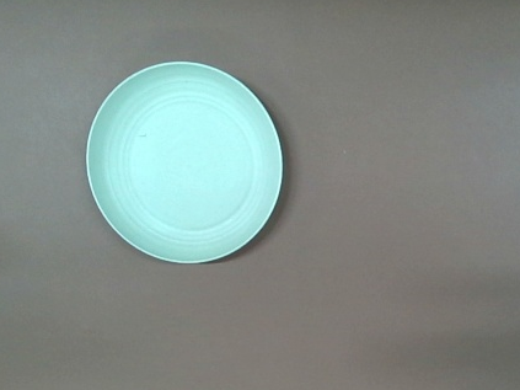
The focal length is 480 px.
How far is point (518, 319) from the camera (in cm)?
59.1
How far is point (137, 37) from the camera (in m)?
0.545
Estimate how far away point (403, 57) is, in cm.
54.1
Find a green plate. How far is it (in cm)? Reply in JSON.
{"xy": [183, 150], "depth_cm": 56.4}
